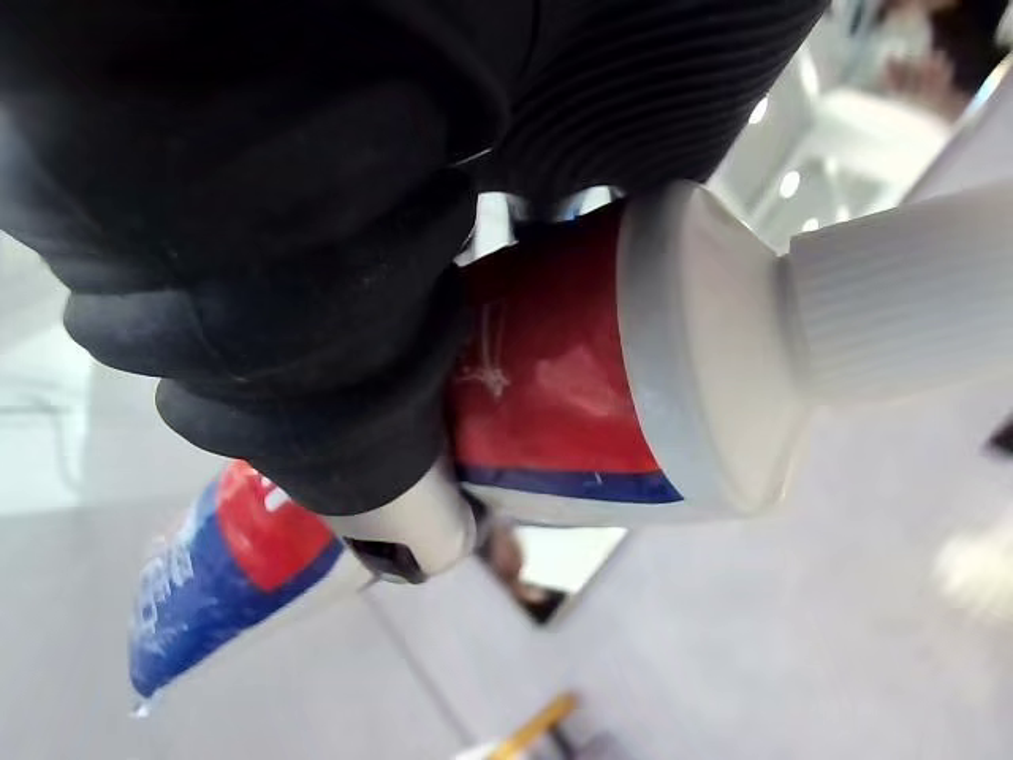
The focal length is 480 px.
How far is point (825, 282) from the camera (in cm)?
7.7
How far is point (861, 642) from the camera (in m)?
0.360
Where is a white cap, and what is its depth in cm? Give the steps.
Position in the image: (902, 288)
Opposite edges: (894, 211), (935, 387)
Span in the image = sqrt((935 - 894)**2 + (387 - 211)**2) = 181 px
Physical span ~ 2.8 cm
Distance from the camera = focal length * physical span / span in the image = 480 * 2.8 / 181 = 7.4 cm
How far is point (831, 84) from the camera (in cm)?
34.4
